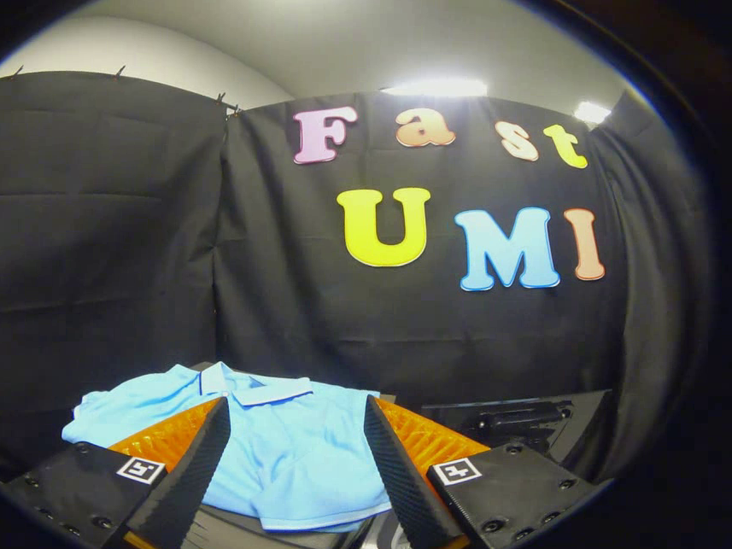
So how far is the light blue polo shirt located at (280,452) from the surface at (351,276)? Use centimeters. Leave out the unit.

78

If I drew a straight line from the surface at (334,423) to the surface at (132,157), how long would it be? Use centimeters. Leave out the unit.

102

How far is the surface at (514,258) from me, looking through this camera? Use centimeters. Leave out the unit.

88

